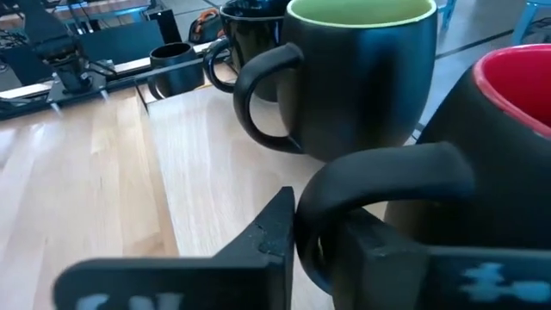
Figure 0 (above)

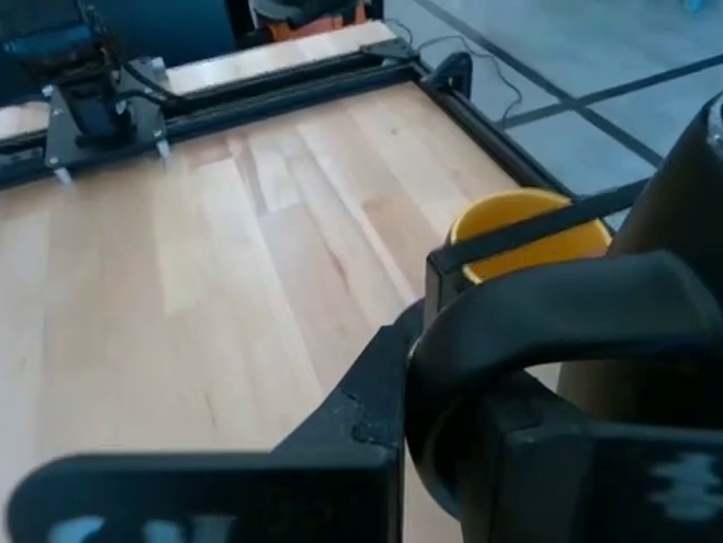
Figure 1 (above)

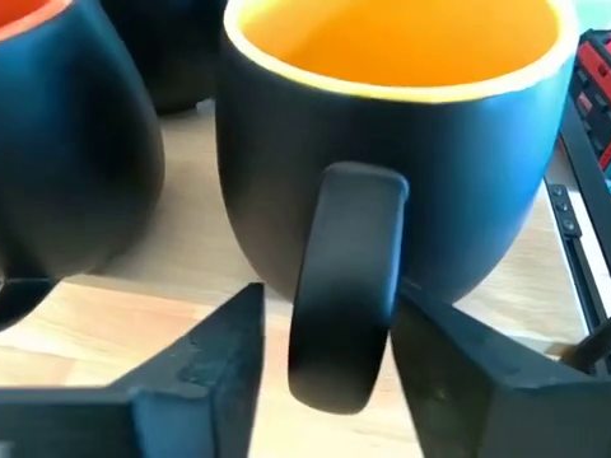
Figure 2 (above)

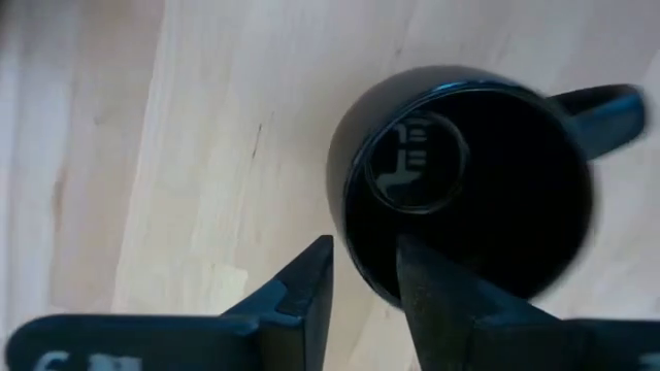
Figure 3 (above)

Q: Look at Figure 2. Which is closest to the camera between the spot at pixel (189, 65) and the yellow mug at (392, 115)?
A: The yellow mug at (392, 115).
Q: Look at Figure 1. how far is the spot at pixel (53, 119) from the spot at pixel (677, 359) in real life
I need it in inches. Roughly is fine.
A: About 26 inches.
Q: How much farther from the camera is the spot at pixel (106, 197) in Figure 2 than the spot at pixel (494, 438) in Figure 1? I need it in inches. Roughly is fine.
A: 3 inches.
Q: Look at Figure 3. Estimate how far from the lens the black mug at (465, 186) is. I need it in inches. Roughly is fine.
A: About 7 inches.
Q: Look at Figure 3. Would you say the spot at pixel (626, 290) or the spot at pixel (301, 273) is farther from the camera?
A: The spot at pixel (626, 290).
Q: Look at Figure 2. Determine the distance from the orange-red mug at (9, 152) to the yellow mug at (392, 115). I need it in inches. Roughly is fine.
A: About 4 inches.
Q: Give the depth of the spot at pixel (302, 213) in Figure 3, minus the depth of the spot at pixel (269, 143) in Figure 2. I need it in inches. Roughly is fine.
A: 5 inches.
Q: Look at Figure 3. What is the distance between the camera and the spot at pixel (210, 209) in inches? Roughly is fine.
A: About 9 inches.
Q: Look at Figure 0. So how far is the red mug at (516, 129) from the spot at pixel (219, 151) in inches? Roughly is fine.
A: About 8 inches.
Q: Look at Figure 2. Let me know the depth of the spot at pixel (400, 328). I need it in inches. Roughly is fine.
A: About 4 inches.
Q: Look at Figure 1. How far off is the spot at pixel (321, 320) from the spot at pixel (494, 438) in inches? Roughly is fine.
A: About 13 inches.
